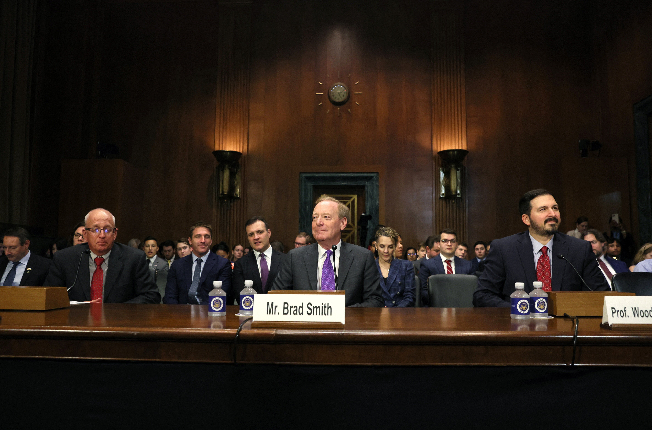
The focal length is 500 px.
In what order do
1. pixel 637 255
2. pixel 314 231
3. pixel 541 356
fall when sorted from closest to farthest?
pixel 541 356 → pixel 314 231 → pixel 637 255

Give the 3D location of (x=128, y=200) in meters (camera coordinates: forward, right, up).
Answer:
(7.57, -2.97, 0.21)

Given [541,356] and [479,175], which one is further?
[479,175]

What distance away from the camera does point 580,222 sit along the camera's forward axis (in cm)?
653

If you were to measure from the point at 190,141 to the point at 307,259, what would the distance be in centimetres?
575

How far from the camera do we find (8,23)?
6906mm

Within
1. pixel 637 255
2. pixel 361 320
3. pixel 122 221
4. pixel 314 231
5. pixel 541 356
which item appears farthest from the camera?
pixel 122 221

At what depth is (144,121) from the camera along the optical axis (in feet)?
26.3

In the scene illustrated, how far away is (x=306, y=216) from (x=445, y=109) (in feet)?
8.73

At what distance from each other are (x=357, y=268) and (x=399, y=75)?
18.5 ft

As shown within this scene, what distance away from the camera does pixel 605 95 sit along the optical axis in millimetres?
7324

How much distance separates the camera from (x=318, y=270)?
2.75 meters

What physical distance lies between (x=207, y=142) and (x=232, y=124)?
513 mm

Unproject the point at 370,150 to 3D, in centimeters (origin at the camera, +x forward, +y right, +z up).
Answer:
(775, 68, 100)

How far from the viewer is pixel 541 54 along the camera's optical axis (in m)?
7.70

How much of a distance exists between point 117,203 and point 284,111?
2835 millimetres

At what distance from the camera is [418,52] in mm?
7781

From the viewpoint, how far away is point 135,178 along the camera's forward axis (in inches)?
306

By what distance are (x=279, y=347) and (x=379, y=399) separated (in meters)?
0.33

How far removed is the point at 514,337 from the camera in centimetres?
144

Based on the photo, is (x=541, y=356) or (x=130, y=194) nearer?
(x=541, y=356)

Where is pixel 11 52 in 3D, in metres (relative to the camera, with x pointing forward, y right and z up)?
(6.97, -4.35, 2.26)

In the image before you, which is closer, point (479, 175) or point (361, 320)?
point (361, 320)
